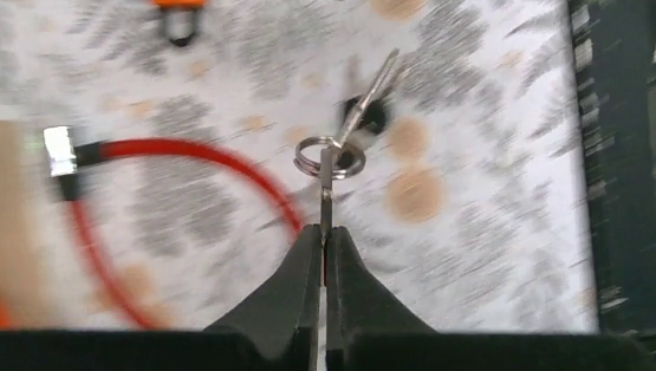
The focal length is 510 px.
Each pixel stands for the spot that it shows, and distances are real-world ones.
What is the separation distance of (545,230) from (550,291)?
0.043 m

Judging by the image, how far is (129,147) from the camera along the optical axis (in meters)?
0.405

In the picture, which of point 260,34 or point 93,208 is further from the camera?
point 93,208

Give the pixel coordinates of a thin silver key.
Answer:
(325, 190)

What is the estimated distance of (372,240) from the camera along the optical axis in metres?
0.379

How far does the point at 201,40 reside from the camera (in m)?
0.390

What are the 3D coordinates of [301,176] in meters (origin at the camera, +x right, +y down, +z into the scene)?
(-0.020, -0.007, 0.385)

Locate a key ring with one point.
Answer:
[329,160]

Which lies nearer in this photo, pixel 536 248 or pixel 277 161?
pixel 536 248

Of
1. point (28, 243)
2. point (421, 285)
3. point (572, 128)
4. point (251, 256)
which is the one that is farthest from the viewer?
point (28, 243)

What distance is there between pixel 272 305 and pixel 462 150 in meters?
0.295

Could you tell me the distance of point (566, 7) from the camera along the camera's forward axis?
33.6 cm

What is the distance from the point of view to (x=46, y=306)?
43.9 centimetres

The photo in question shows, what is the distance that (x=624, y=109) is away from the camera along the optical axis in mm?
335

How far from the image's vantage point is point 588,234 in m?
0.349

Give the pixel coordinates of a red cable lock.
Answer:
(175, 148)

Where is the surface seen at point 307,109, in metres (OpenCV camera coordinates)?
(-0.015, -0.057, 0.379)

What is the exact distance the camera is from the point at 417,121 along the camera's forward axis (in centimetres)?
36.4

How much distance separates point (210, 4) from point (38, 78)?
165 mm

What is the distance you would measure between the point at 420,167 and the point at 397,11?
0.370ft
